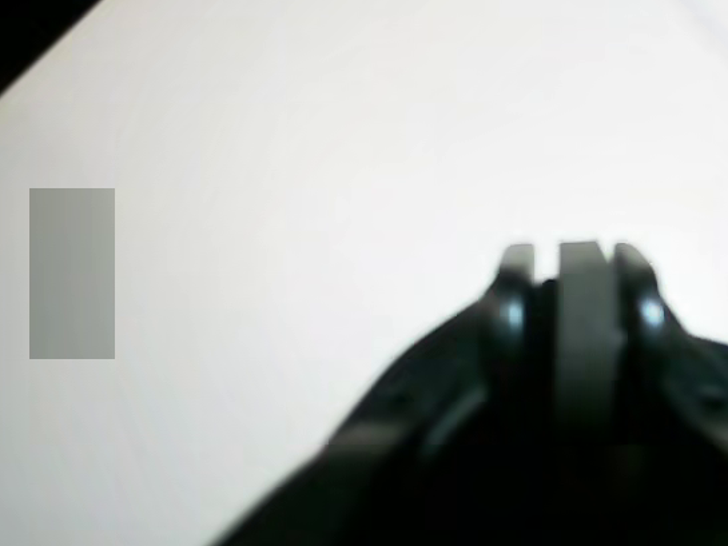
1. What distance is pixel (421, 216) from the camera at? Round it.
~30 cm.
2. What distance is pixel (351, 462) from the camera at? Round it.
~8 cm.
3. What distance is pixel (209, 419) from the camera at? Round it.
~27 cm.
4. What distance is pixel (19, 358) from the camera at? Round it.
~30 cm.
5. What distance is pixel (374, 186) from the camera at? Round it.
~31 cm.
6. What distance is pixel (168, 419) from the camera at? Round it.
~27 cm.
